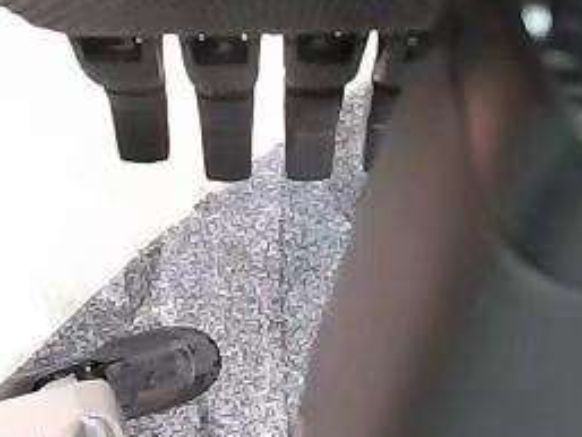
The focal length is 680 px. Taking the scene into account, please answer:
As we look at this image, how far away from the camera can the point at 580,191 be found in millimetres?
50

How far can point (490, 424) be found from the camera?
62 millimetres

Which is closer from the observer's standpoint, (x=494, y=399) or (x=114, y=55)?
(x=494, y=399)

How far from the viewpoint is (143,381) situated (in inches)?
22.03

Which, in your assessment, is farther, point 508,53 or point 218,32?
point 218,32

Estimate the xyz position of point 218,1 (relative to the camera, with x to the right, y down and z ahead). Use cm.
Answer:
(-0.8, -2.4, 7.3)

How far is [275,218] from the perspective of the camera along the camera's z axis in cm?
65.9

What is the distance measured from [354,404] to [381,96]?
6.2 cm

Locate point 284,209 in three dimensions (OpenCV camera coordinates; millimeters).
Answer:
(-8, -9, 662)

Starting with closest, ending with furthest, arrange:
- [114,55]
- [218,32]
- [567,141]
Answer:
[567,141] → [218,32] → [114,55]

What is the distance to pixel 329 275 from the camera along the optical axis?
0.66 meters

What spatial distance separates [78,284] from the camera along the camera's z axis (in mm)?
602

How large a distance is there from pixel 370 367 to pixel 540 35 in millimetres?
34

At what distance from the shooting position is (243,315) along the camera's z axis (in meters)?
0.64

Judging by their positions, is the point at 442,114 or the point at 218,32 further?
the point at 218,32

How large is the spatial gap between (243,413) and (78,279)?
0.19 m

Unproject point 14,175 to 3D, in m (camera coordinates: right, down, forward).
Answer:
(-0.247, -0.039, 0.604)

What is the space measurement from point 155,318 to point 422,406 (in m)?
0.57

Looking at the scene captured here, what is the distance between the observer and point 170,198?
637mm

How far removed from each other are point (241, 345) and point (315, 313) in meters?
0.08

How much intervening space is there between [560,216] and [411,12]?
0.03m

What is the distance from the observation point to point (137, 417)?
0.60 meters

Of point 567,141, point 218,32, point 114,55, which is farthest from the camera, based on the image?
point 114,55
